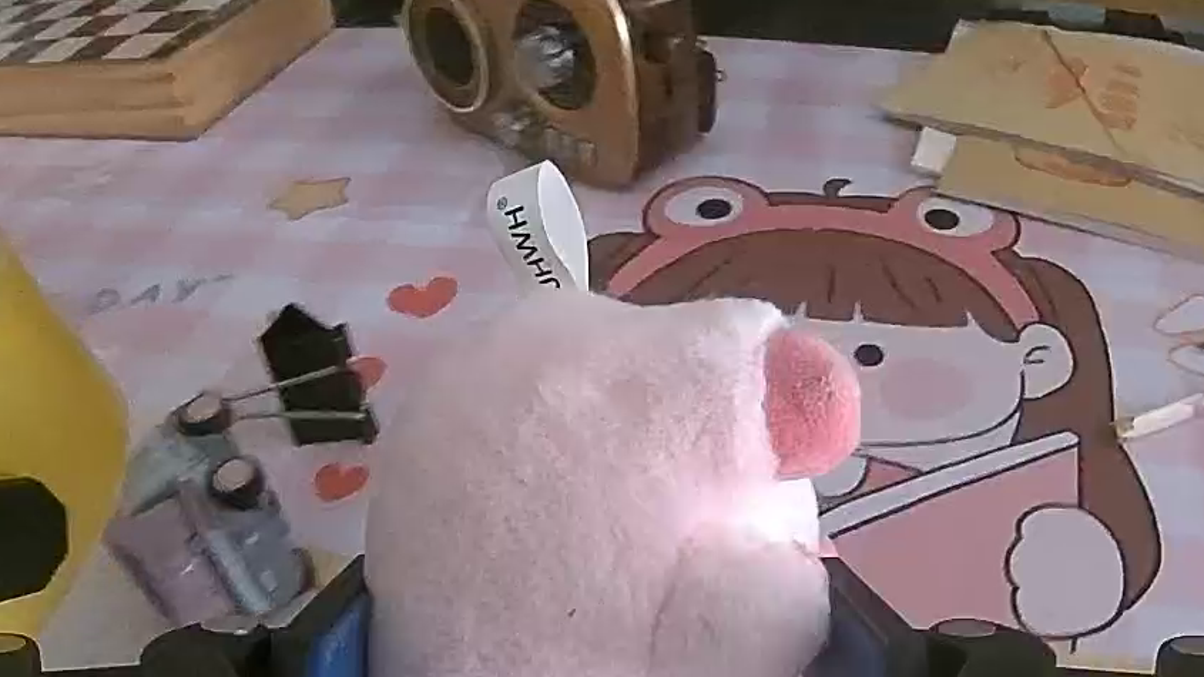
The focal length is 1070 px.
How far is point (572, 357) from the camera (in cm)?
12.2
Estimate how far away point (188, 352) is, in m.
0.36
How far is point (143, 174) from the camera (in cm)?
47.3
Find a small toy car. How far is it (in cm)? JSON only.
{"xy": [207, 520], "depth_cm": 23.9}
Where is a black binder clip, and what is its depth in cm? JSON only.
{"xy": [314, 371], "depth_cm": 29.4}
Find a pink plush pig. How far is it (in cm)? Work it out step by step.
Pixel: (606, 520)
Edges: (366, 573), (828, 599)
Apparent size = √((828 − 366)² + (599 − 573)²) = 463 px
True size ≈ 5.1 cm
Distance from the camera = focal length × true size ÷ apparent size = 1070 × 5.1 ÷ 463 = 11.8 cm
